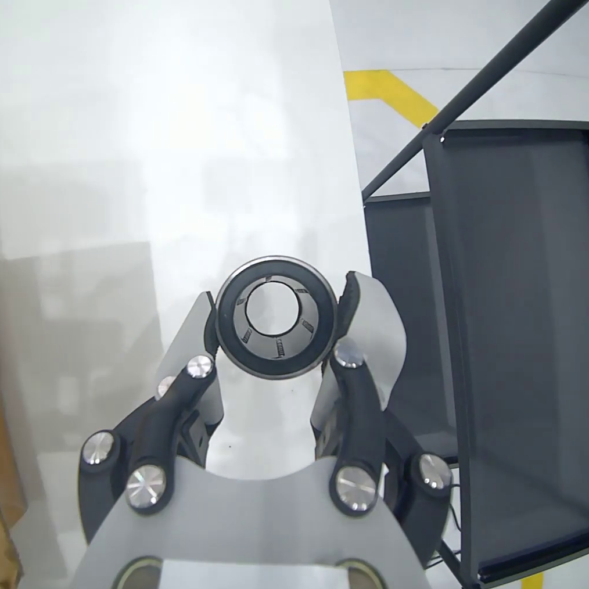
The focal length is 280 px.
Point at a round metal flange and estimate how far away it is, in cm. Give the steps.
Position in the image: (292, 352)
Edges: (276, 256), (276, 379)
Size in the image = 379 − 256 = 123 px
Physical size ≈ 5.0 cm
Depth = focal length × physical size / size in the image = 280 × 5.0 / 123 = 11.4 cm
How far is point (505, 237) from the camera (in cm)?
44.5
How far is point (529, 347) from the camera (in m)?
0.45
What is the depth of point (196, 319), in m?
0.11
